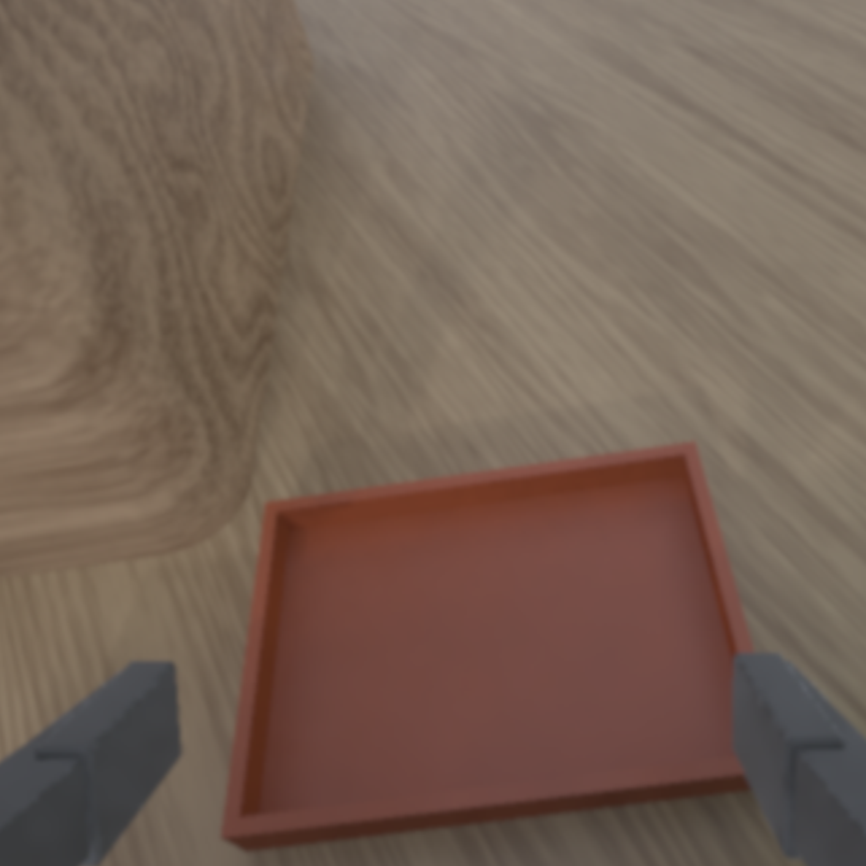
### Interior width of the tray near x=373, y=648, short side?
0.06 metres.

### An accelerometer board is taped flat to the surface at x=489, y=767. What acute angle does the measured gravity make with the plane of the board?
90 deg.

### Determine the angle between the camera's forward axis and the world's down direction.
39 deg.

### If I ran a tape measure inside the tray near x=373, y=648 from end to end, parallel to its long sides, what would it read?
0.09 metres.

